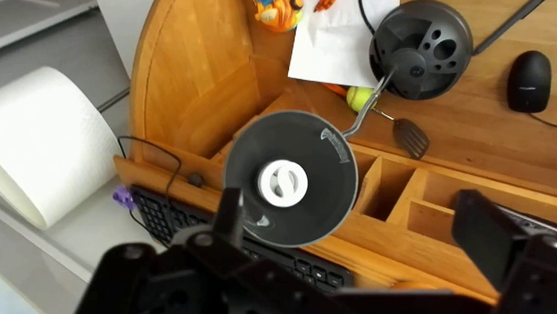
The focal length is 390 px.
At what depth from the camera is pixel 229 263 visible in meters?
0.102

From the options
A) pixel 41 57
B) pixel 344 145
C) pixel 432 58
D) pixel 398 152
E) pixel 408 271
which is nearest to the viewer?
pixel 344 145

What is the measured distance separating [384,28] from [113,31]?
101.5 centimetres

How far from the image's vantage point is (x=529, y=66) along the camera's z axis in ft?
2.090

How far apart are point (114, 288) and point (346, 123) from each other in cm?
85.5

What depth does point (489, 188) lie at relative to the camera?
0.744 m

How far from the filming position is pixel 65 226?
3.205 feet

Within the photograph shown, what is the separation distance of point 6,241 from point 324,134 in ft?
3.069

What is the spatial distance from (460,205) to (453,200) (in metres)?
0.685

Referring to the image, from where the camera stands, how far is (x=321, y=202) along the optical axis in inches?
14.47

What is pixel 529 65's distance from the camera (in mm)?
637

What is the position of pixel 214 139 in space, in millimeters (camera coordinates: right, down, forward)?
(-149, -41, 915)

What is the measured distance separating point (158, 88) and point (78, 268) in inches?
17.81

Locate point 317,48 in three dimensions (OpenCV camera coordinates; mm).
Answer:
(83, -230, 839)

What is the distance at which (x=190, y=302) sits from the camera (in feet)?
0.377

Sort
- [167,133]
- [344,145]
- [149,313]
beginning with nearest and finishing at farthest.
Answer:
[149,313] → [344,145] → [167,133]

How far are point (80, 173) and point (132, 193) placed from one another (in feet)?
0.776

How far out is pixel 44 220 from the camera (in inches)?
33.69

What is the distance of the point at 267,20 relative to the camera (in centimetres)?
81.0

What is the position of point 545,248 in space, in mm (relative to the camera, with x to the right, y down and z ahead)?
(76, 26, 113)

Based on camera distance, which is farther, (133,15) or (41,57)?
(41,57)

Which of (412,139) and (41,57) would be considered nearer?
(412,139)

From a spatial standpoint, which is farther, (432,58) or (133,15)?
(133,15)
